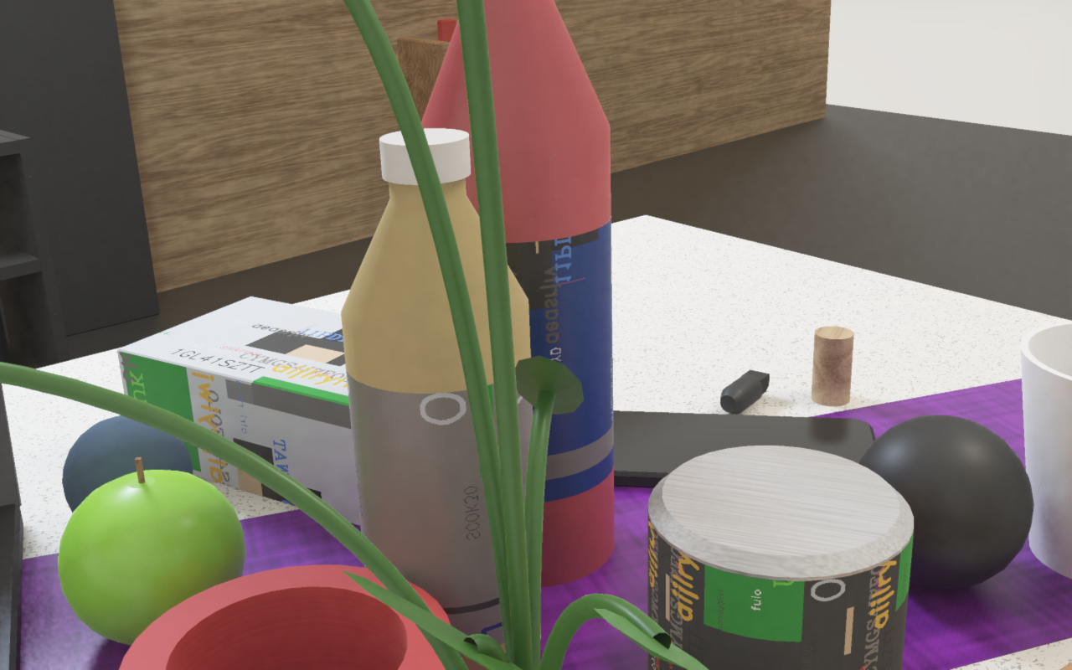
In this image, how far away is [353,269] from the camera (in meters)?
3.431

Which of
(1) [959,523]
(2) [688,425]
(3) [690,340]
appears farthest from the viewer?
(3) [690,340]

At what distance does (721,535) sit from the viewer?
318 mm

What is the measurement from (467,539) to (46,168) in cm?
270.7

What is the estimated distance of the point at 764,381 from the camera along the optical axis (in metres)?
0.671

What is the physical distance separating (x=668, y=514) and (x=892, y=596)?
2.48 inches

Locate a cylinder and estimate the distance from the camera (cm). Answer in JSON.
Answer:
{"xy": [832, 366], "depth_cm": 65.6}

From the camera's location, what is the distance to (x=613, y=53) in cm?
436.9

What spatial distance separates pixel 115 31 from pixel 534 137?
2696 mm

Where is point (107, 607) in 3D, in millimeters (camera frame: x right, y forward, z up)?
(-158, 438, -100)

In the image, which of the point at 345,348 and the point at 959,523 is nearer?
the point at 345,348

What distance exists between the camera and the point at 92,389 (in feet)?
0.742

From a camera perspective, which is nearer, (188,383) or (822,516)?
(822,516)

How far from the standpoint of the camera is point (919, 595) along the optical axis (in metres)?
0.484

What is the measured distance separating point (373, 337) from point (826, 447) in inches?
11.37

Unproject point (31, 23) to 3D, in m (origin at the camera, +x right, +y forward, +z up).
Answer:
(-1.156, 2.726, 0.713)

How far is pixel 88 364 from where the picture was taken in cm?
76.4

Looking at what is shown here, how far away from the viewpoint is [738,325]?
79.4 centimetres
